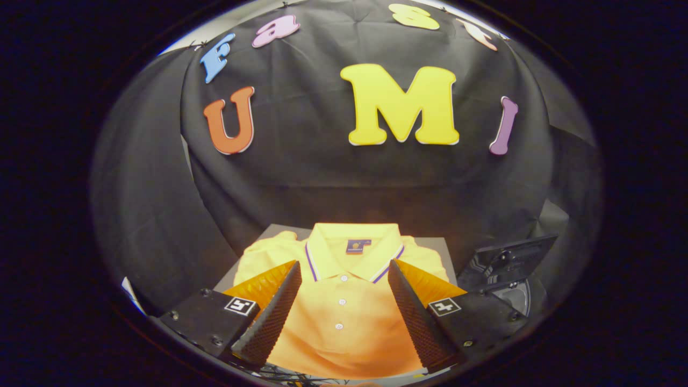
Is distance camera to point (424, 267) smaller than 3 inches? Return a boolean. false
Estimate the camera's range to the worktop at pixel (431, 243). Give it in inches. about 10.8 inches
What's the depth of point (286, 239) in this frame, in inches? about 10.9 inches
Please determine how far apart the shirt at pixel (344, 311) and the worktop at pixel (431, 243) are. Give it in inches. about 7.9 inches
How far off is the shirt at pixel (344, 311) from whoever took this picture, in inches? about 6.3 inches
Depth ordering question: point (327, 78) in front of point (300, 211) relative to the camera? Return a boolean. true
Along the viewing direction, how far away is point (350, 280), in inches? about 8.0 inches
